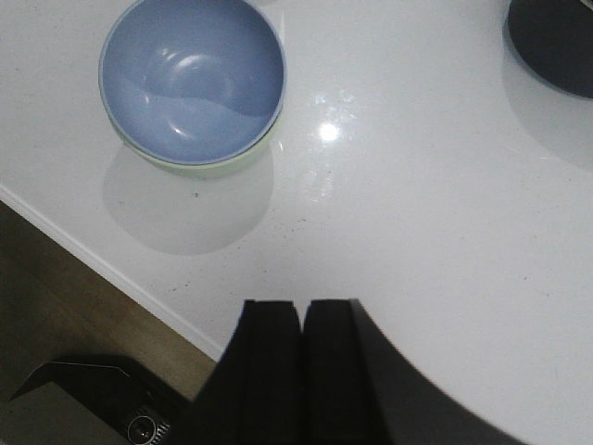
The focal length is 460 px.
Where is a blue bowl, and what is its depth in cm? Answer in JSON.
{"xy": [192, 71], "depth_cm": 39.3}
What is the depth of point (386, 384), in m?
0.083
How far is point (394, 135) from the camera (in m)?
0.410
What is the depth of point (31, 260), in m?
1.042
